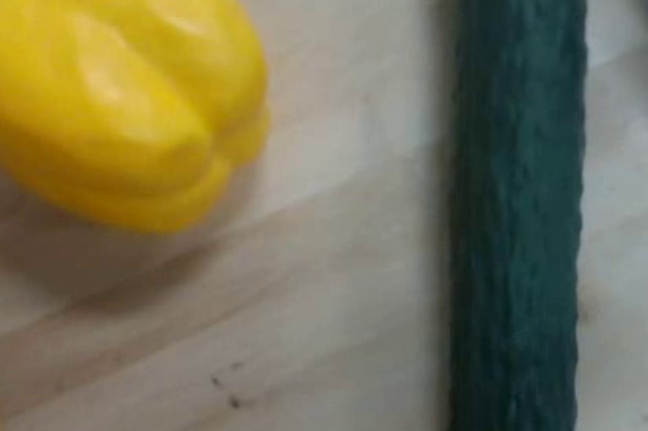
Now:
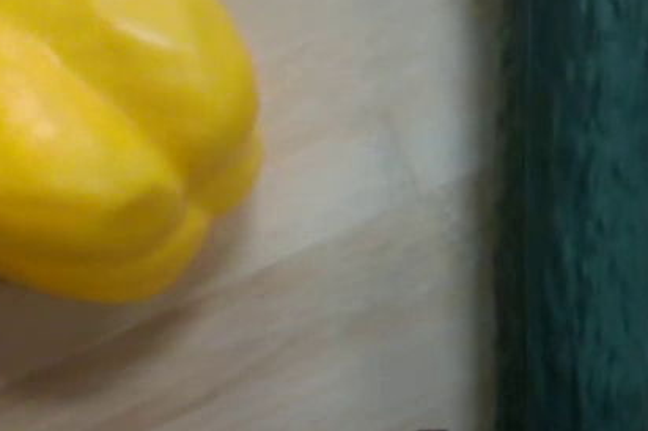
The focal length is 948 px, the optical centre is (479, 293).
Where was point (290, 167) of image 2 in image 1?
[291, 136]
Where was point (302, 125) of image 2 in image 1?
[301, 103]
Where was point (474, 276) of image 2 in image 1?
[435, 220]
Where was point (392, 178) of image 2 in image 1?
[371, 144]
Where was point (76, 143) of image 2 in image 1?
[135, 104]
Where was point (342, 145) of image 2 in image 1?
[332, 119]
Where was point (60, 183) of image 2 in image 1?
[124, 132]
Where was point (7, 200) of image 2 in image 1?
[85, 145]
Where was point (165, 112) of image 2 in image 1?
[199, 83]
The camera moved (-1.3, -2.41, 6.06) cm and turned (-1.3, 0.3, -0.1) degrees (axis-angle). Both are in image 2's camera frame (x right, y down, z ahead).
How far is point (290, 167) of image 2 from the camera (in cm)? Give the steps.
Match in image 1: (291, 136)
Lens distortion: small
With the camera's turn undone = (291, 136) rotated by (1.3, -0.3, 0.1) degrees = (285, 113)
Shift in y = 113 - 167 = -54 px
Pixels from centre = 113 - 293 = -180 px
Depth = (focal length * move down - pixels from centre * move ahead) / shift = (948 * (-2.41) - (-180) * 6.06) / (-54) = (-2284.68 - (-1090.8)) / (-54) = -1193.88 / (-54) = 22.1 cm
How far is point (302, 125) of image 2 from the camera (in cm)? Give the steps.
Match in image 1: (301, 103)
Lens distortion: small
With the camera's turn undone = (301, 103) rotated by (1.3, -0.3, 0.1) degrees = (295, 80)
Shift in y = 80 - 125 = -45 px
Pixels from centre = 80 - 293 = -213 px
Depth = (focal length * move down - pixels from centre * move ahead) / shift = (948 * (-2.41) - (-213) * 6.06) / (-45) = (-2284.68 - (-1290.78)) / (-45) = -993.9 / (-45) = 22.1 cm
